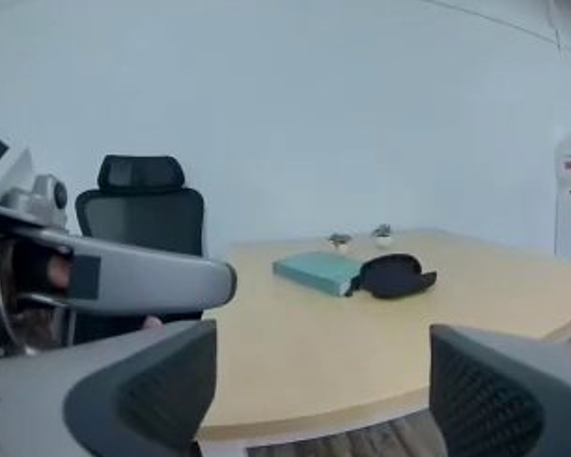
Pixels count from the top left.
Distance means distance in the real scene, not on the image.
A straight line from the spot at (x=400, y=120) to the spot at (x=329, y=32) would be 0.61m long.
The distance from the spot at (x=469, y=168) to the spot at (x=389, y=32) is 0.93m.
Going straight from the spot at (x=478, y=38) to the spot at (x=308, y=92) covers 1.27m.
From where the picture was taken, the spot at (x=389, y=32) is about 1.26m away.
